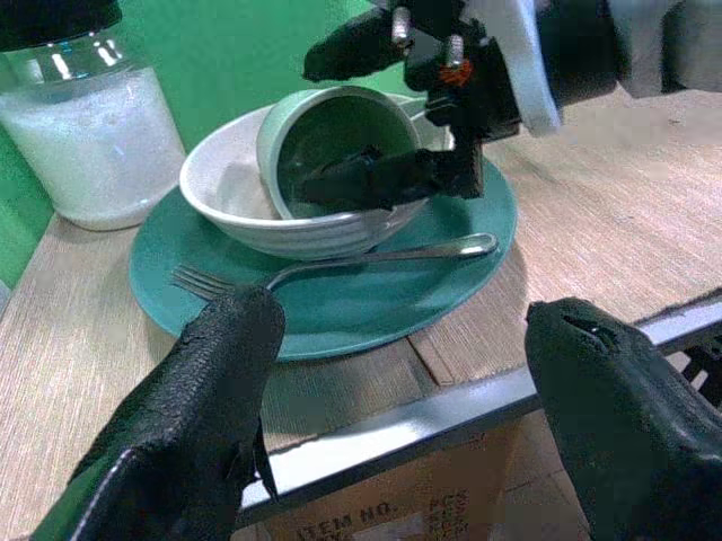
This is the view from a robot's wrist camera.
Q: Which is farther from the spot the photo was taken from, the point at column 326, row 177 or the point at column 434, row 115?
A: The point at column 326, row 177 lies farther out.
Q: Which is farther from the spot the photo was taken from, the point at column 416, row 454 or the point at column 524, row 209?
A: The point at column 524, row 209 lies farther out.
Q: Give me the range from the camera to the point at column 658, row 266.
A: Maybe 0.265 m.
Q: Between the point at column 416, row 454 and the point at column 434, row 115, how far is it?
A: Close to 0.146 m.
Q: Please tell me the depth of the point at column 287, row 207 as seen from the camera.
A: About 0.235 m.
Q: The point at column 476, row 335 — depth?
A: About 0.240 m.
